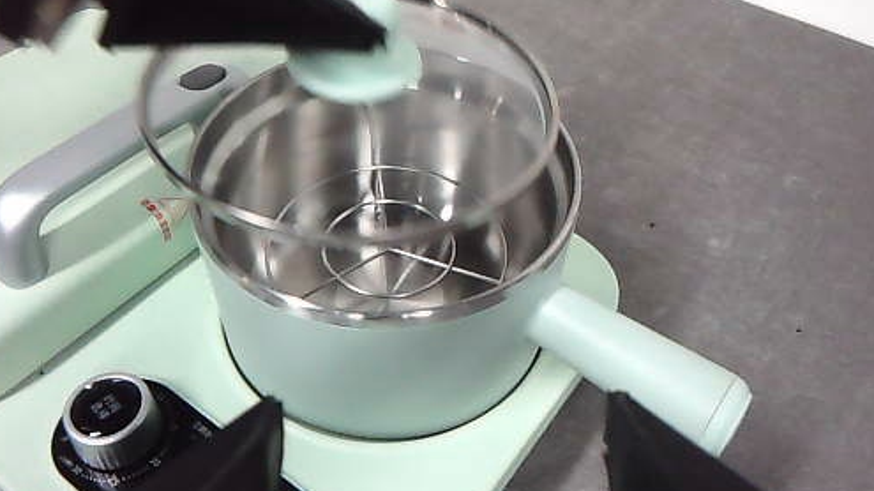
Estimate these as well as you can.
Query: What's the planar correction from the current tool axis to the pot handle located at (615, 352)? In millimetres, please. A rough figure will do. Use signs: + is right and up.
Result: [63, -75]
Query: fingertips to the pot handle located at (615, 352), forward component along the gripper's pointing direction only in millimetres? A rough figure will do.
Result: 152
